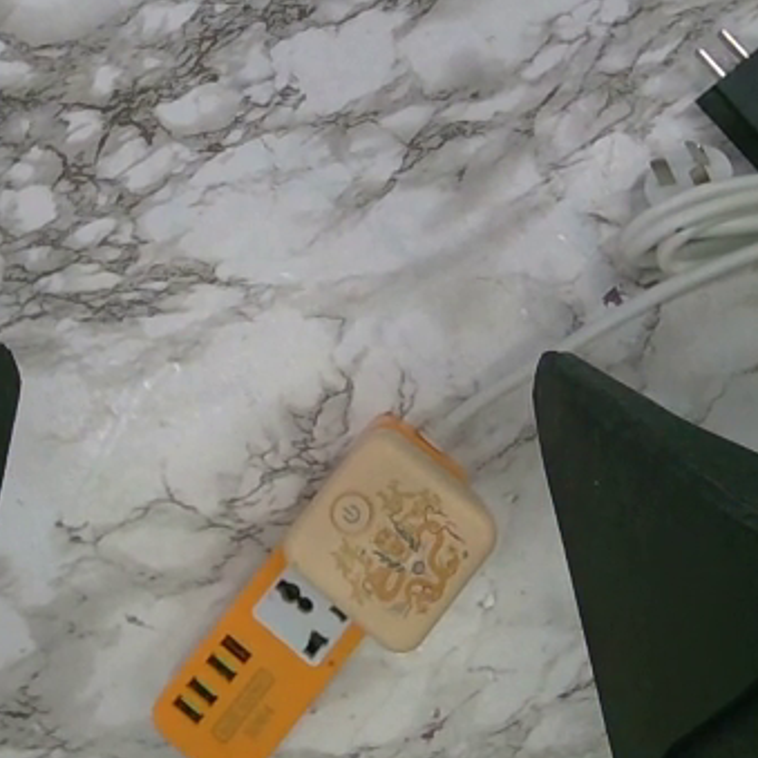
Question: When passing the beige cube adapter over to the orange power strip, does the object travel leftward in the photo?
Answer: Yes

Question: If the picture were gradually cropped from its left side, which of the beige cube adapter or the orange power strip would survive longer?
Answer: The beige cube adapter

